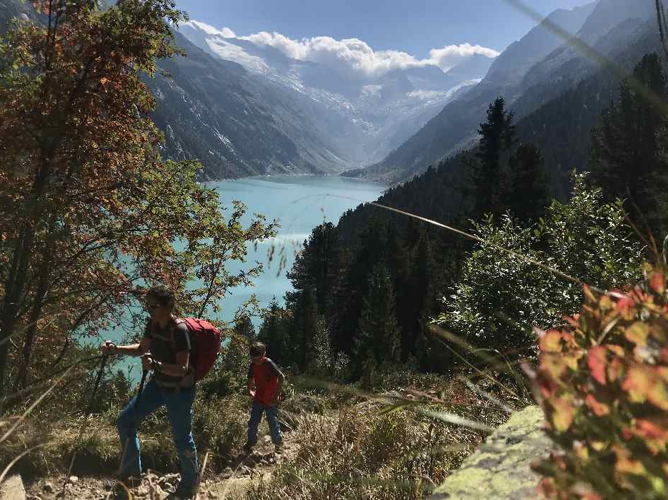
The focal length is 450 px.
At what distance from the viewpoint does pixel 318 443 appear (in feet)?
11.5

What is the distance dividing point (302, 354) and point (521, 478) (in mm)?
50375

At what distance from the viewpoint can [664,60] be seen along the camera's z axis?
1.62 meters

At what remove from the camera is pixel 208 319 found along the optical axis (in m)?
11.7

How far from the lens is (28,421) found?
13.8 feet

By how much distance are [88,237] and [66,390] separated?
4062mm

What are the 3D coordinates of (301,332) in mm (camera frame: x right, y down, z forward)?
(-3717, 9377, 51130)

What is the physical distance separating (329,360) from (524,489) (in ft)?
138

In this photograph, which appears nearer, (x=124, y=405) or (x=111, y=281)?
(x=124, y=405)

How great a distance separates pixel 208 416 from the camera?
7197 mm

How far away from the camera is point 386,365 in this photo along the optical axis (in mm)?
31150

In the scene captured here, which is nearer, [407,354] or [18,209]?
[18,209]

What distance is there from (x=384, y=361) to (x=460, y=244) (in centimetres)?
1024

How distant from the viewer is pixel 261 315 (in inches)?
552

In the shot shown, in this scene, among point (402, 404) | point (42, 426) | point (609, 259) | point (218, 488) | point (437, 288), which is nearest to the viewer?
point (402, 404)

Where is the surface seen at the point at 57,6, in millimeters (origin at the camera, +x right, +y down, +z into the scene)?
(-4729, -4179, 7705)

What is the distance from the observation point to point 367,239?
61.2 m

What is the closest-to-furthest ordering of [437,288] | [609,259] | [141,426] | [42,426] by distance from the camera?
1. [42,426]
2. [141,426]
3. [609,259]
4. [437,288]

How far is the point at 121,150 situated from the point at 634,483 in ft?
30.9

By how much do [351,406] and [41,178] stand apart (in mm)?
7658

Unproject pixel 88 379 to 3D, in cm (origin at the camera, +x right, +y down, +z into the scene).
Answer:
(-751, 397, 1381)

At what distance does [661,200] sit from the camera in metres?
22.0

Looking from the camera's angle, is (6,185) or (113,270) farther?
(113,270)
